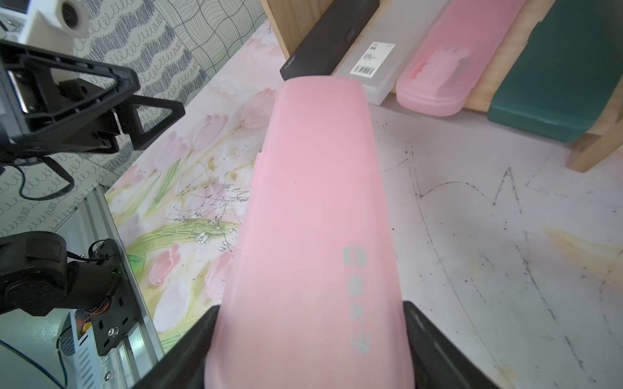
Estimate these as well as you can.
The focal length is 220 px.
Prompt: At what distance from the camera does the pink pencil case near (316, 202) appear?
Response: ~4.4 inches

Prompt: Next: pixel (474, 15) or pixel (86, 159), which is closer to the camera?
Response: pixel (474, 15)

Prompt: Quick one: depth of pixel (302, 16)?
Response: ~13.9 inches

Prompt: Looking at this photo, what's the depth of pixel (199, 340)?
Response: ~3.2 inches

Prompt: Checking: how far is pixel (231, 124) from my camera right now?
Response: ~18.8 inches

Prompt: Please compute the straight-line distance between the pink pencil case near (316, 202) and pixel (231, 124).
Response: ~16.8 inches

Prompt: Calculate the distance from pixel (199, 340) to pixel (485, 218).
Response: ~11.2 inches

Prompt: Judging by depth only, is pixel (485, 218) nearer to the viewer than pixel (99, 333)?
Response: yep

